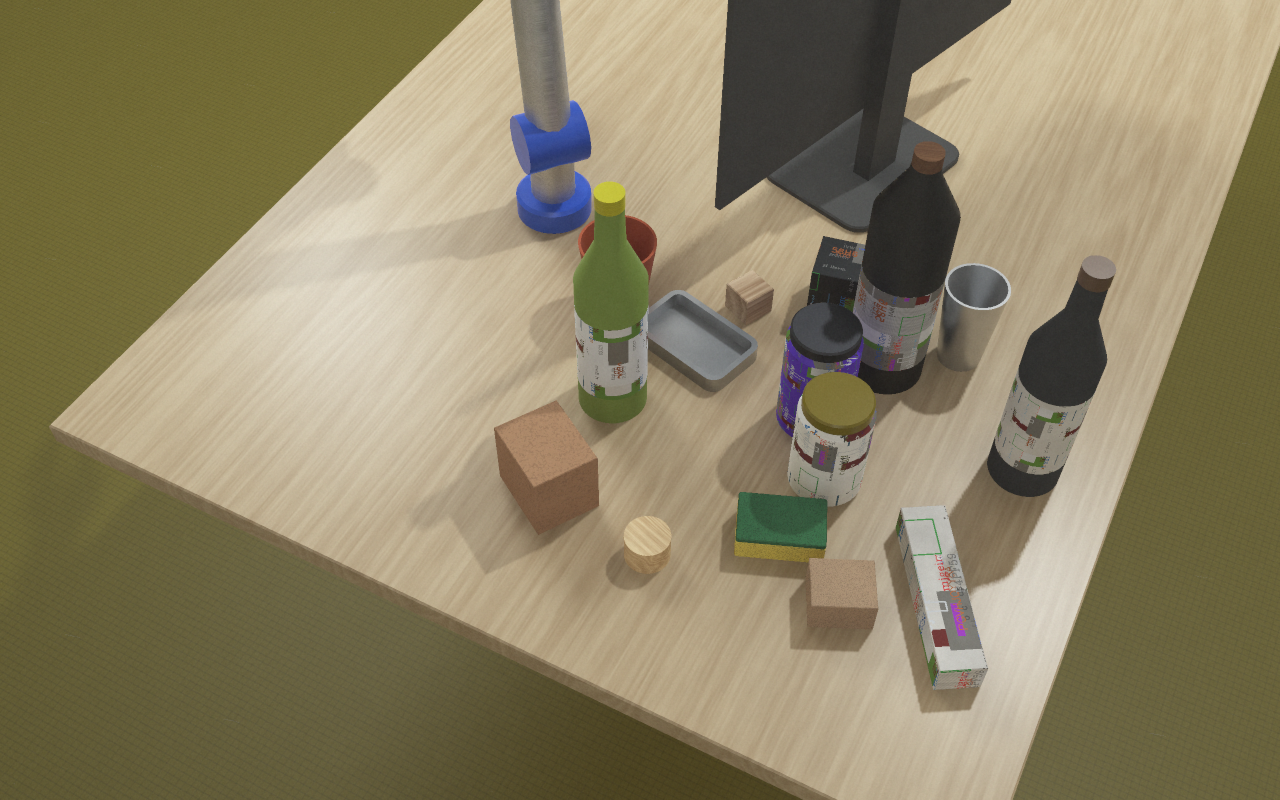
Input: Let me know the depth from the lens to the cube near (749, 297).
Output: Depth: 1.54 m.
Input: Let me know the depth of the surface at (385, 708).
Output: Depth: 2.06 m.
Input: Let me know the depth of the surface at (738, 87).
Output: Depth: 1.41 m.
